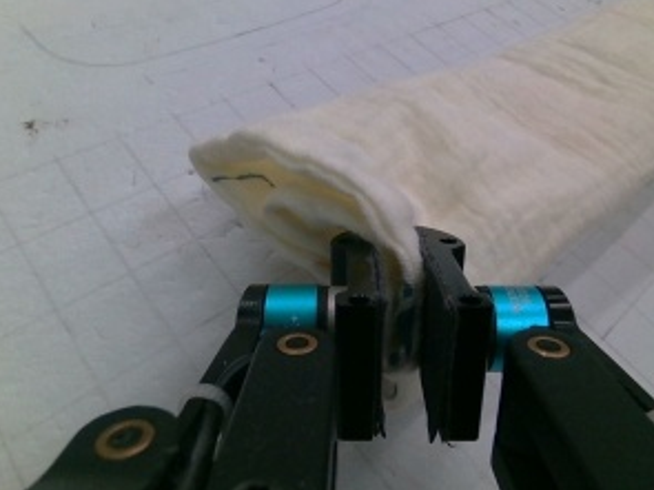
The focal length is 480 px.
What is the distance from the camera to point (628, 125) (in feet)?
0.55

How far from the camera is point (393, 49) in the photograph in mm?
216

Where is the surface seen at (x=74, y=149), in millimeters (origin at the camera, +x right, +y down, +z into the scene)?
(-79, -30, 152)

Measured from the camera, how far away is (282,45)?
202 mm

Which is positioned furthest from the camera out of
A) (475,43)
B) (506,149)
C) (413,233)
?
(475,43)

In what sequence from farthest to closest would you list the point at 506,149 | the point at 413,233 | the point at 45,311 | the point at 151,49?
the point at 151,49 > the point at 506,149 > the point at 45,311 > the point at 413,233

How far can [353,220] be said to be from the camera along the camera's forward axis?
0.320 feet

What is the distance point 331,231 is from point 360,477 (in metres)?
0.06

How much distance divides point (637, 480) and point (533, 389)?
16 millimetres

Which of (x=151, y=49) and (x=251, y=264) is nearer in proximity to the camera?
(x=251, y=264)

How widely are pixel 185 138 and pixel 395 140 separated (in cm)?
7.2

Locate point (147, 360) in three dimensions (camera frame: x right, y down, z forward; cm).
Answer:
(-4.4, 2.8, 11.8)

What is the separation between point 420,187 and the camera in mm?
129

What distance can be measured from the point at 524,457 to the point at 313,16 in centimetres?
20.6

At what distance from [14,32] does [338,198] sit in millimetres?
158

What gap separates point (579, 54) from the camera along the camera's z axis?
0.18 m

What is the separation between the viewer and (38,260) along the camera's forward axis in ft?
0.42

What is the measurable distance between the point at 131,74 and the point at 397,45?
11.5 centimetres

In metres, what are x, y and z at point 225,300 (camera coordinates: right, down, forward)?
(-0.027, 0.015, 0.131)

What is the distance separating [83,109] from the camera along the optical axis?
162mm

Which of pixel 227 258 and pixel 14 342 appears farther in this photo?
pixel 227 258

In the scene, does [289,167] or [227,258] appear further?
[227,258]

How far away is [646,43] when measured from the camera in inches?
7.94
